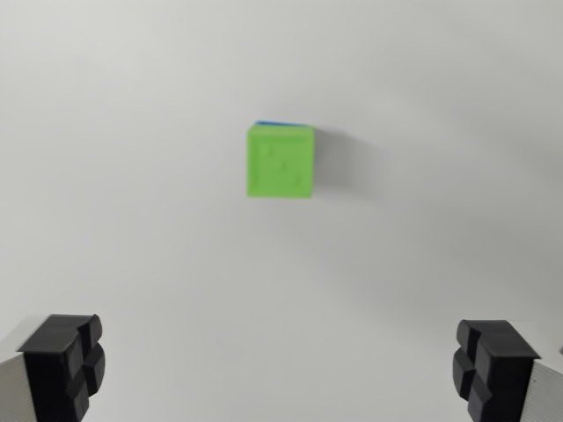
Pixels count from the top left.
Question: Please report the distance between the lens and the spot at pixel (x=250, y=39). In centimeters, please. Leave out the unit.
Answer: 43.1

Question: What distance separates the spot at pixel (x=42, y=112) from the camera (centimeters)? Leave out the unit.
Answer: 44.8

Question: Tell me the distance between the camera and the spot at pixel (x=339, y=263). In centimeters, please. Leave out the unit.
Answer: 49.2

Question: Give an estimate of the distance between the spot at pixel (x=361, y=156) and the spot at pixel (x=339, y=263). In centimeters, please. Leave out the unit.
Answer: 11.9

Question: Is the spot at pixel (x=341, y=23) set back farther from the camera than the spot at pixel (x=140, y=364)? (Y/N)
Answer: N

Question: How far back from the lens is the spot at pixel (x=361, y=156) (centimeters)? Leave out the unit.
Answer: 46.1

